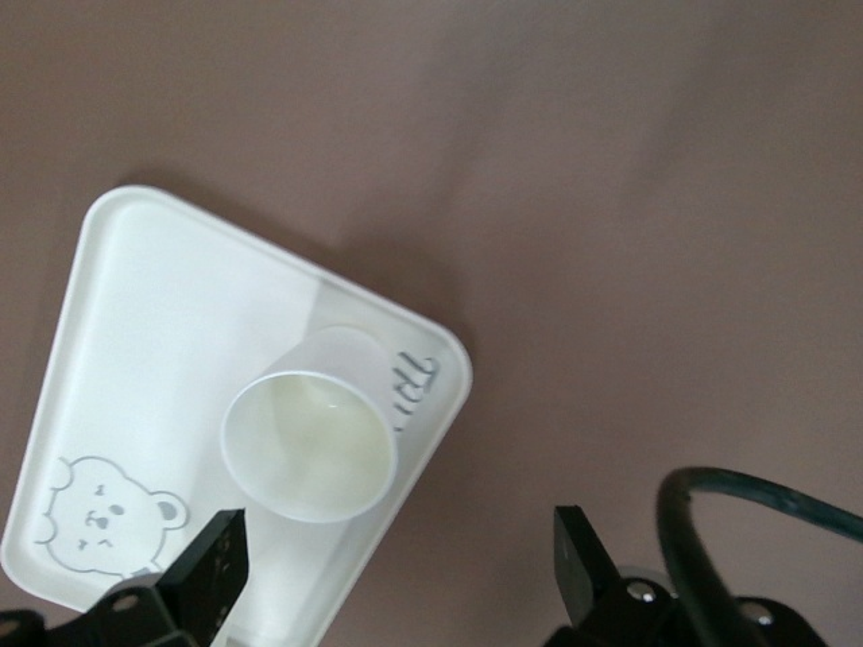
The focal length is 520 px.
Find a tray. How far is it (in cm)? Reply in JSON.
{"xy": [184, 303], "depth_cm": 28.8}
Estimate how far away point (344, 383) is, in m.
0.21
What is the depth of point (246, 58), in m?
0.25
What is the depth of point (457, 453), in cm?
31.9
